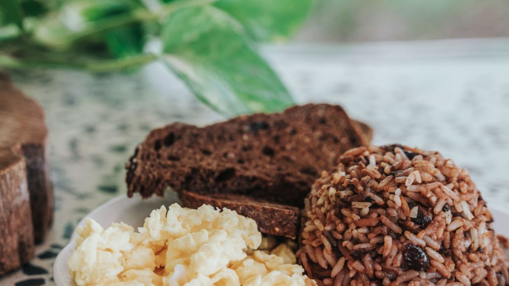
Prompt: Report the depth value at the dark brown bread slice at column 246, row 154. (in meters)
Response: about 0.562 meters

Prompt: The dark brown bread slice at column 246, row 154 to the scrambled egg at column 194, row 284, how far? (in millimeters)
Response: about 157 millimeters

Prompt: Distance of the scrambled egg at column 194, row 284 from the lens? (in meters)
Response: about 0.419 meters

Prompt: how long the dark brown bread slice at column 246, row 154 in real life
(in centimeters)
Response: about 14.4 centimeters

